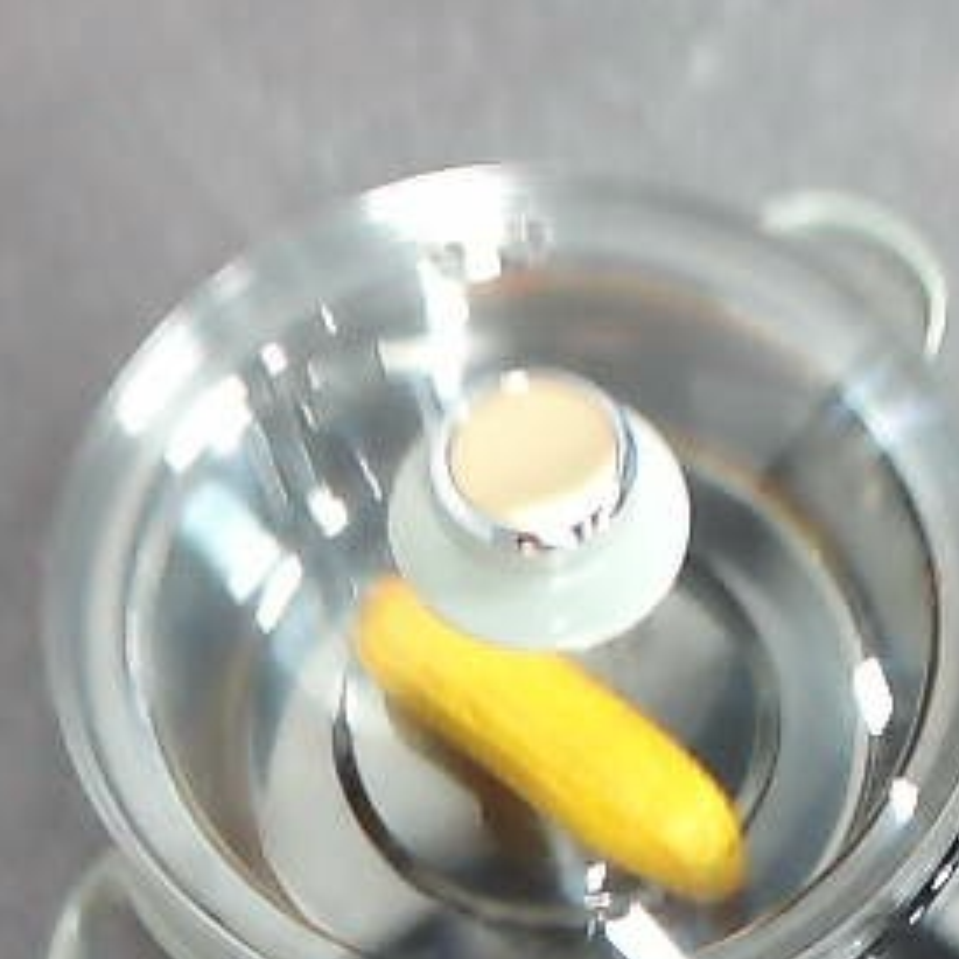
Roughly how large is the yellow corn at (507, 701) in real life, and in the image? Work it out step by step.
True span ≈ 13.0 cm
Edges: (368, 599), (744, 874)
Apparent span = sqrt((744 - 368)^2 + (874 - 599)^2) = 466 px
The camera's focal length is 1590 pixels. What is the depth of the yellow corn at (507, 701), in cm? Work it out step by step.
Depth = focal length * true span / apparent span = 1590 * 13.0 / 466 = 44.4 cm
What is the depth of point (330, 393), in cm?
44.7
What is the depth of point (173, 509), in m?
0.423
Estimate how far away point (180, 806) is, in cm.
37.9
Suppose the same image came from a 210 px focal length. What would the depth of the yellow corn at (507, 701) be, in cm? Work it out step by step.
Depth = focal length * true span / apparent span = 210 * 13.0 / 466 = 5.9 cm
